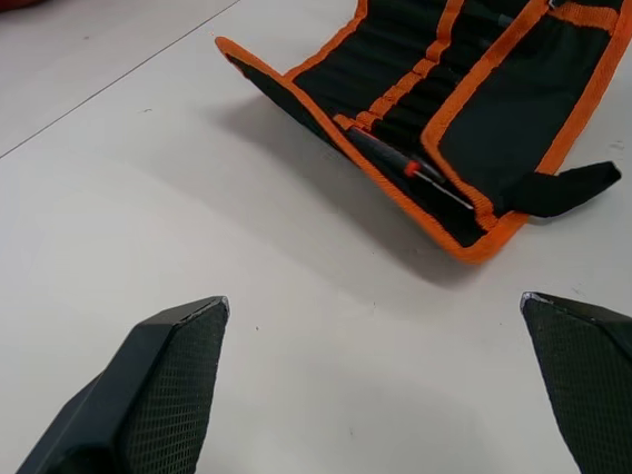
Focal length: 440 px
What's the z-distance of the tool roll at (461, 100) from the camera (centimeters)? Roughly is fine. 24cm
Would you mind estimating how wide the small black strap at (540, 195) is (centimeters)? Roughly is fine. 2cm
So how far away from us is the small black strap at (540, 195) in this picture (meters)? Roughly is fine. 0.20m
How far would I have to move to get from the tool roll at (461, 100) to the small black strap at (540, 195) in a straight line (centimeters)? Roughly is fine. 7cm
